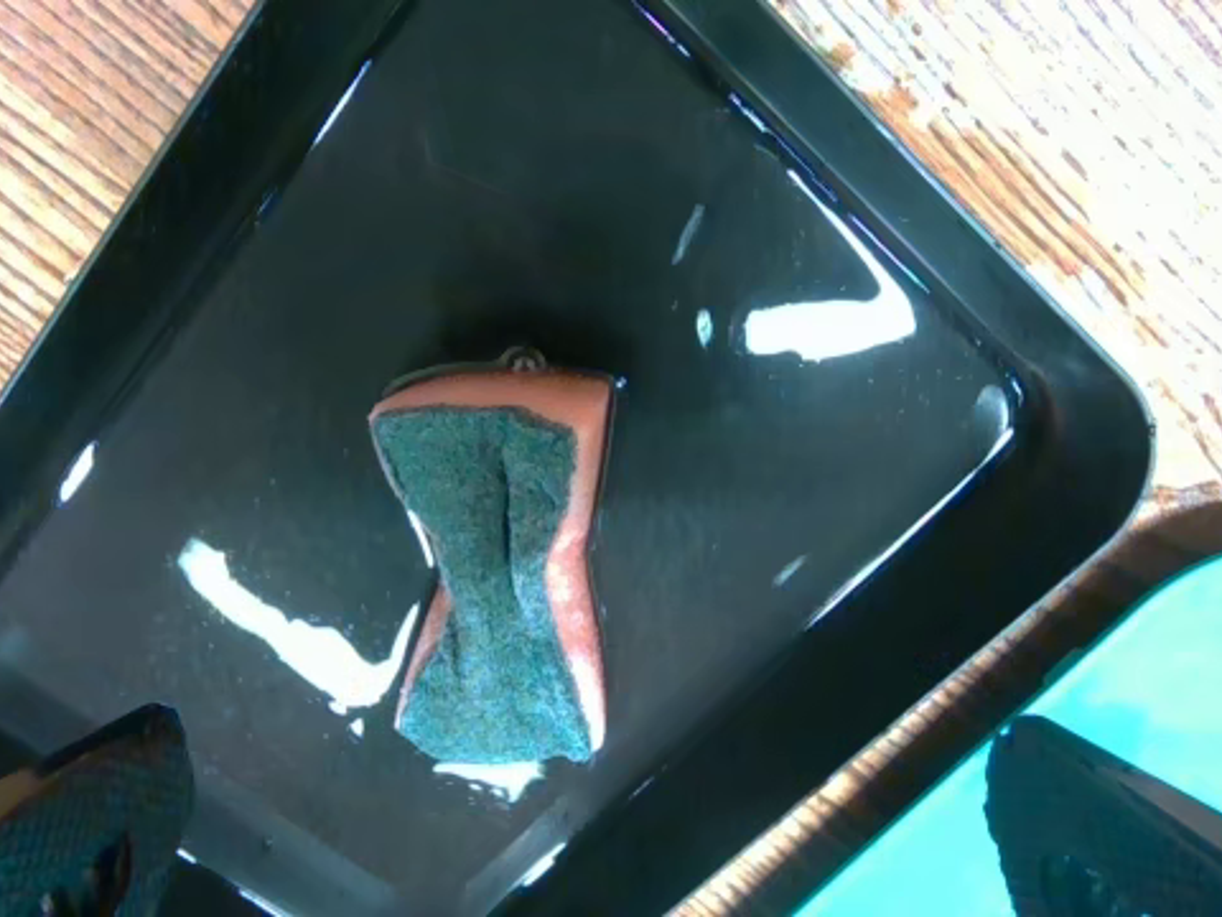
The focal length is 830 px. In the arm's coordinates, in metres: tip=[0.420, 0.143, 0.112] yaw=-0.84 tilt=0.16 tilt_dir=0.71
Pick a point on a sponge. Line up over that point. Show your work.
Sponge: at (495, 574)
Going straight down, the gripper lands at: (586, 506)
Error right in the image ≈ -0.019 m
Error up in the image ≈ -0.017 m
Image right, in the arm's axes = (cos(yaw), sin(yaw)) = (cos(-0.84), sin(-0.84)) = (0.667, -0.745)
Image up, in the arm's axes = (-sin(yaw), cos(yaw)) = (0.745, 0.667)
Move = error right × image right + error up × image up = -0.019 × (0.667, -0.745) + (-0.017) × (0.745, 0.667) = (-0.025, 0.003) m
New position = tip + move = (0.420, 0.143) + (-0.025, 0.003) = (0.395, 0.146) m
Distance to move = √((-0.025)² + 0.003²) = 0.025 m
Lined up before moving (within 0.02 m)? 0.025 ≥ 0.02, so no
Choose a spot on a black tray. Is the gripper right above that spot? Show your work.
Black tray: at (156, 383)
Going straight down, the gripper lands at: (586, 506)
Error right in the image ≈ -0.104 m
Error up in the image ≈ 0.018 m
Image right, in the arm's axes = (cos(yaw), sin(yaw)) = (cos(-0.84), sin(-0.84)) = (0.667, -0.745)
Image up, in the arm's axes = (-sin(yaw), cos(yaw)) = (0.745, 0.667)
Move = error right × image right + error up × image up = -0.104 × (0.667, -0.745) + 0.018 × (0.745, 0.667) = (-0.056, 0.089) m
New position = tip + move = (0.420, 0.143) + (-0.056, 0.089) = (0.364, 0.232) m
Distance to move = √((-0.056)² + 0.089²) = 0.105 m
Lined up (within 0.02 m)? 0.105 ≥ 0.02, so no
